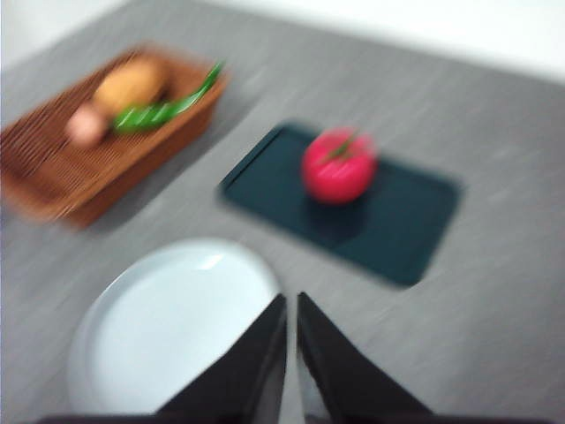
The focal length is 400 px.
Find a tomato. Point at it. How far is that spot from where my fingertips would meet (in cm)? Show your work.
Where the fingertips would meet: at (292, 306), depth ≈ 12.3 cm
Tomato: at (340, 159), depth ≈ 43.0 cm
Ahead = object depth - fingertip depth = 43.0 - 12.3 = 30.7 cm
Right of the fingertips ≈ 5.4 cm
Down from the fingertips ≈ -8.5 cm
Total distance = sqrt(ahead^2 + right^2 + down^2) = sqrt(30.7^2 + 5.4^2 + (-8.5)^2) = 32.3 cm
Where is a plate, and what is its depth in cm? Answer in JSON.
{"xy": [168, 318], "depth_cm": 39.5}
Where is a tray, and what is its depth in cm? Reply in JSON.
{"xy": [54, 180], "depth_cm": 52.4}
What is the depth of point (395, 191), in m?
0.482
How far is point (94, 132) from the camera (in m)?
0.540
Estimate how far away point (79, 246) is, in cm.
46.4
